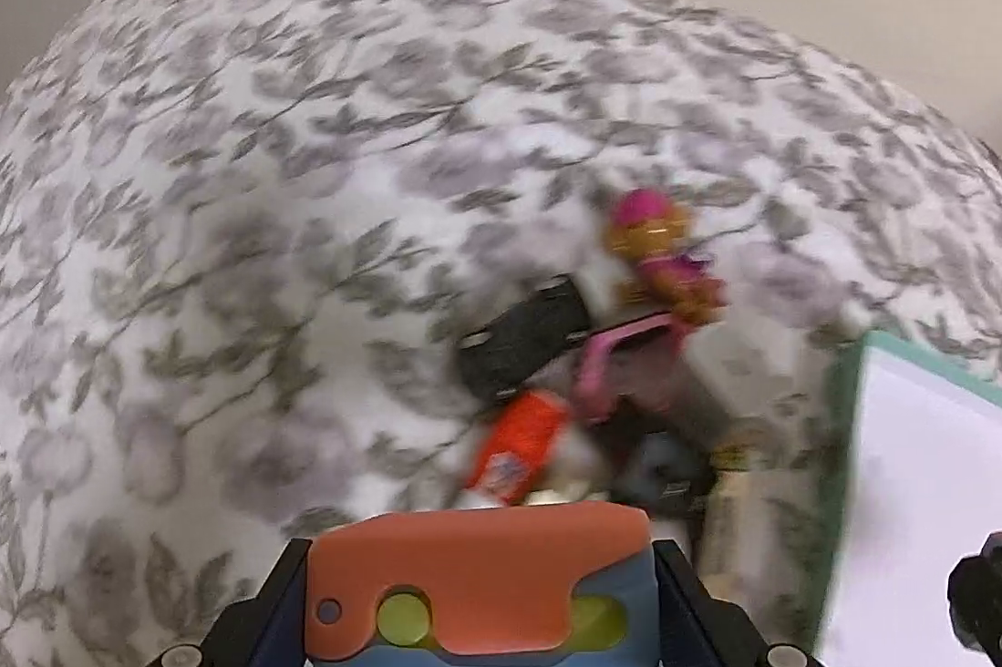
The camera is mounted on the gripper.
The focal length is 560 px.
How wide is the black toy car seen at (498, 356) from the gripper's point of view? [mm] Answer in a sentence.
In reality, the black toy car seen at (498, 356) is 32 millimeters wide.
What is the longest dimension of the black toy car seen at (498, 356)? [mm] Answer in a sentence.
Judging from the image, the black toy car seen at (498, 356) is about 69 millimeters long.
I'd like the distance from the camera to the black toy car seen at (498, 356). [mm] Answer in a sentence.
Judging by eye, the black toy car seen at (498, 356) is 254 millimeters from the camera.
